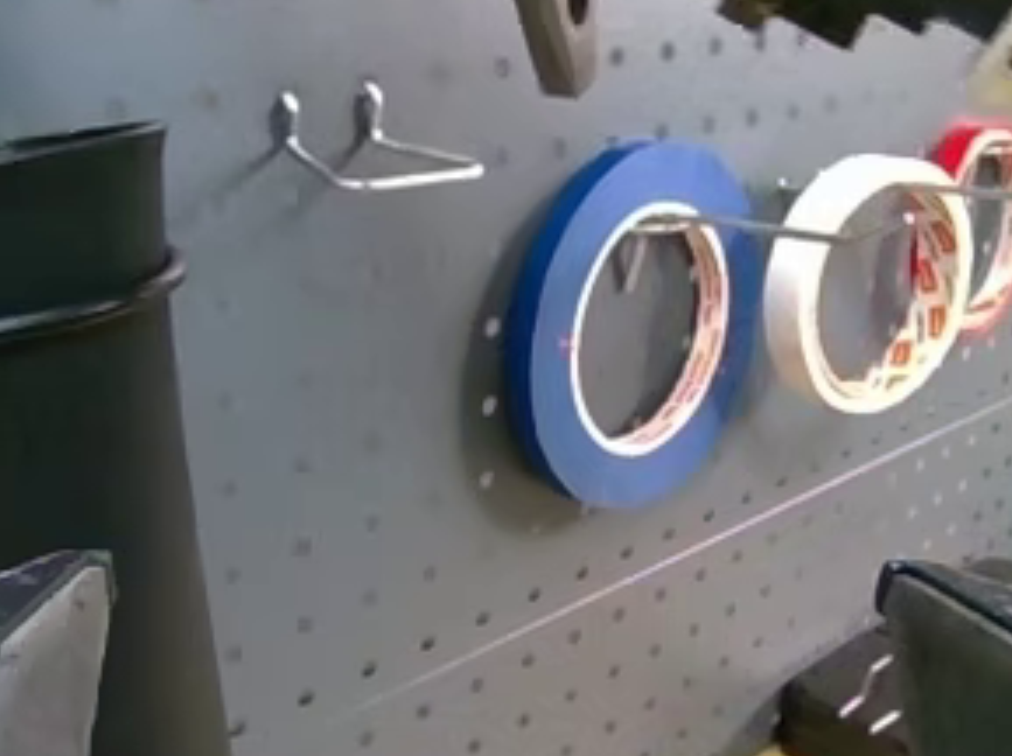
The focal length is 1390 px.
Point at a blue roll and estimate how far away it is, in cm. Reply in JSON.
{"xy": [642, 180], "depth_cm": 41.9}
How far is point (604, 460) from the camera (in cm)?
44.0
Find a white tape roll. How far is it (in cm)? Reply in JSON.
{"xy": [852, 180], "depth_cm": 46.9}
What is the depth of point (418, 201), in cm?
37.2
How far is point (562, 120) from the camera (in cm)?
40.2
